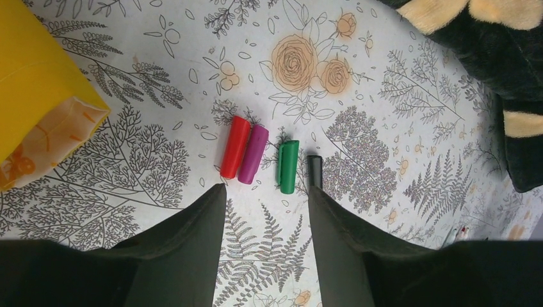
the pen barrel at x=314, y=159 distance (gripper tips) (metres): 0.080
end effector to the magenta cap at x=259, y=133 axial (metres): 0.050
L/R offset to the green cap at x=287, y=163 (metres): 0.013 to the right
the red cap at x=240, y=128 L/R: left
